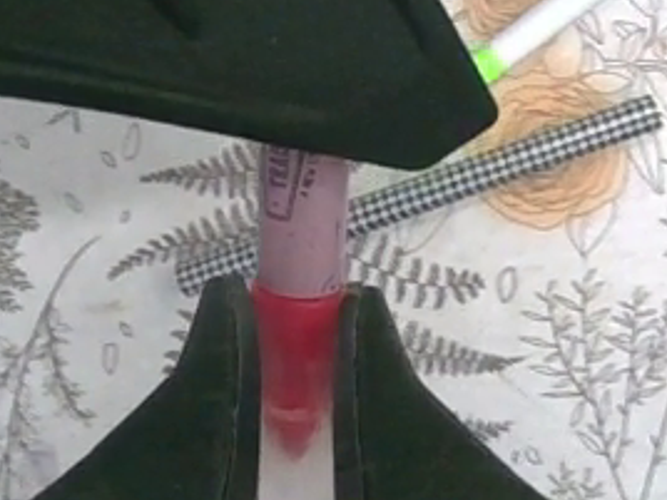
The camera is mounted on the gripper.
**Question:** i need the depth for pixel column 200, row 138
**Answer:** Somewhere near 282 mm.

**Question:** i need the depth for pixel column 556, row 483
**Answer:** Somewhere near 288 mm.

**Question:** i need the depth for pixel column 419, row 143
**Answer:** Somewhere near 124 mm.

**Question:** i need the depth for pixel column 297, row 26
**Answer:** Somewhere near 114 mm.

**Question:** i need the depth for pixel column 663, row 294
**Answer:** Somewhere near 277 mm.

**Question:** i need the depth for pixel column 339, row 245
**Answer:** Somewhere near 132 mm.

